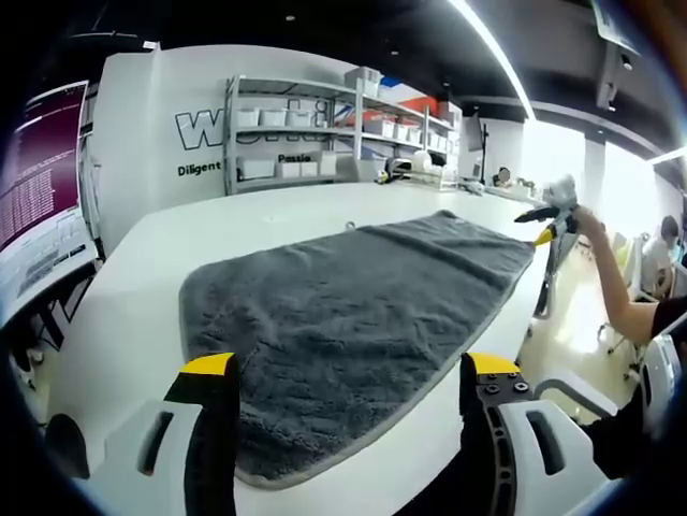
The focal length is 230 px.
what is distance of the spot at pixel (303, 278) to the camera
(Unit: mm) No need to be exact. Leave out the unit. 297
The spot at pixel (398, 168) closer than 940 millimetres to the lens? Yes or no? No.
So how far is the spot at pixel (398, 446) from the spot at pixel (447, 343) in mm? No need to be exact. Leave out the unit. 112
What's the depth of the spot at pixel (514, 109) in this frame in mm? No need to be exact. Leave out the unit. 3619
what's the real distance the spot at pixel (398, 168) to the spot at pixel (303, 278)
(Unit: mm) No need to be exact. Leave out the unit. 1490
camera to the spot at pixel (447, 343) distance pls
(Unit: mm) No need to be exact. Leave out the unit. 193
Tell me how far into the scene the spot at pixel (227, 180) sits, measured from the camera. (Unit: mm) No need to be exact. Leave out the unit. 2293
